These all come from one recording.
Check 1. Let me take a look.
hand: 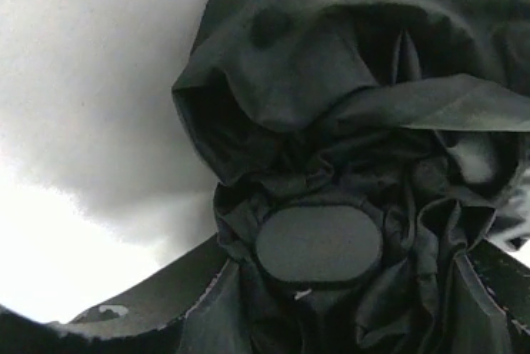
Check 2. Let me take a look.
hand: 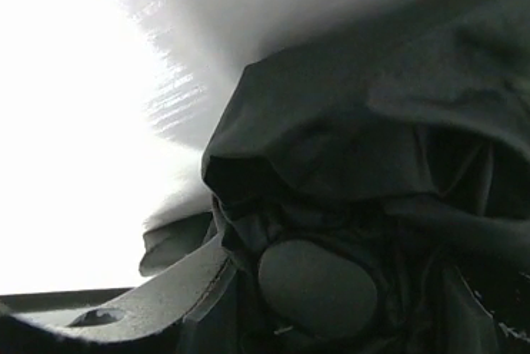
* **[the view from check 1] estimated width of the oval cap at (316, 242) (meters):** 0.014
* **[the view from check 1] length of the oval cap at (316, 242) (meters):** 0.023
